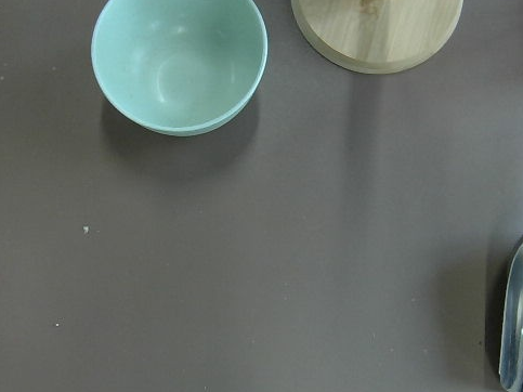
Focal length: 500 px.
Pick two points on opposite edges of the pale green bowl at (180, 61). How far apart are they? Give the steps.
True size ≈ 13.1 cm
Opposite edges: (93, 66), (264, 66)
Size in pixels = 264 - 93 = 171 px
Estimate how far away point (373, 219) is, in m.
0.423
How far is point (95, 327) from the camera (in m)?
0.414
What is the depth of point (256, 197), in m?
0.426
